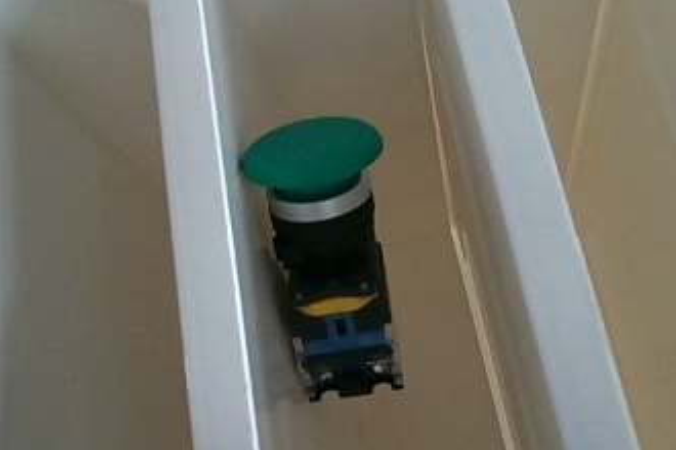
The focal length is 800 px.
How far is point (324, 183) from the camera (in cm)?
20.1
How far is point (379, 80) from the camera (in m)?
0.274
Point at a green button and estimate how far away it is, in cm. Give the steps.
Position in the image: (314, 160)
Opposite edges: (311, 119), (311, 199)
Size in pixels = 199 - 119 = 80 px
Actual size ~ 2.2 cm
Distance = focal length * actual size / size in pixels = 800 * 2.2 / 80 = 22.0 cm
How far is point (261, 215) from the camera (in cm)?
21.1
